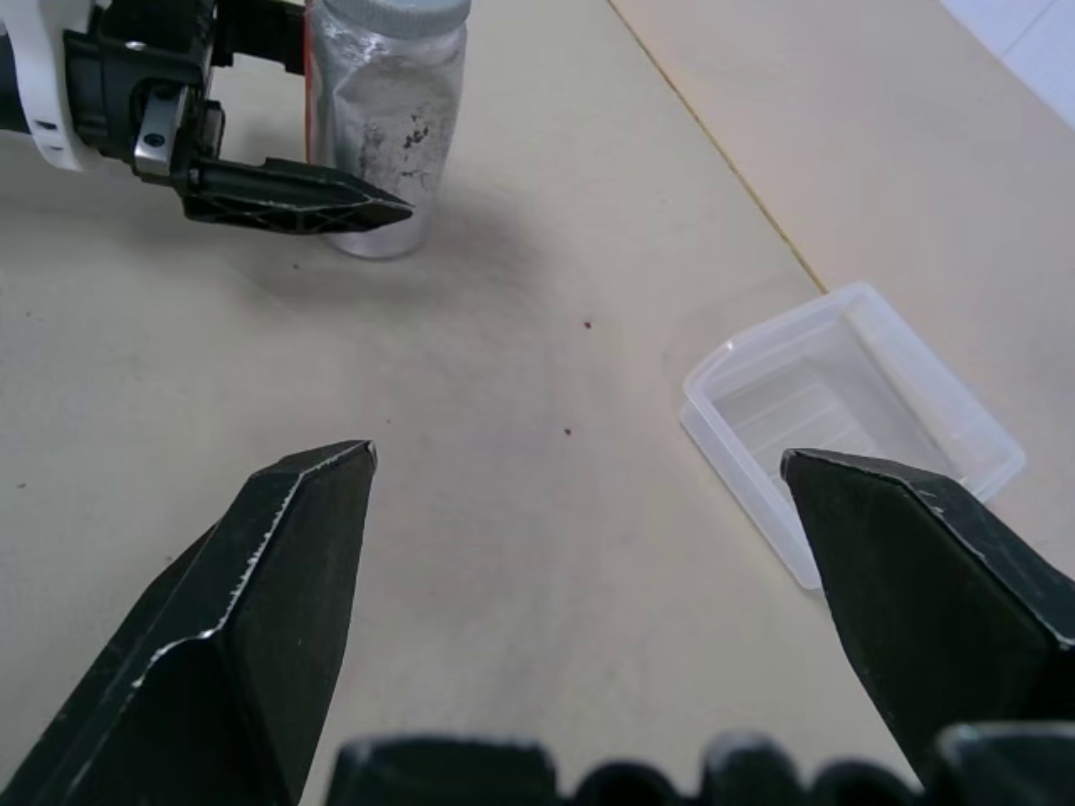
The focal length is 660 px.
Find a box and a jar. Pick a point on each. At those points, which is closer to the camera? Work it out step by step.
Box: at (850, 430), depth ~ 29.1 cm
Jar: at (387, 118), depth ~ 22.1 cm
Comparison: 22.1 < 29.1
Closer: jar
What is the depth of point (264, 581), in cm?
6.5
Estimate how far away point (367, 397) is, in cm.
23.8
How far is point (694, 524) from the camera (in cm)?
24.8
